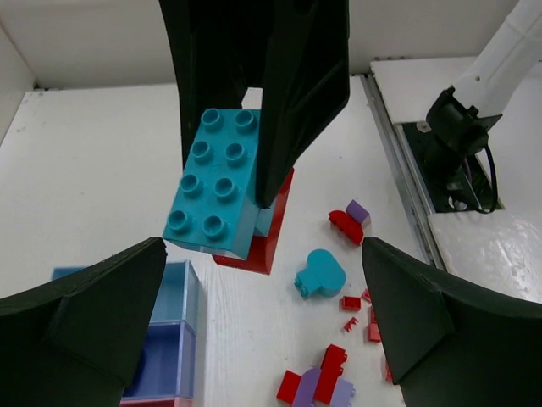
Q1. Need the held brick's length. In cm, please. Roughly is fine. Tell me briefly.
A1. It comes to about 6 cm.

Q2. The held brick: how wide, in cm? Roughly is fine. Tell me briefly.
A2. Somewhere near 3 cm.

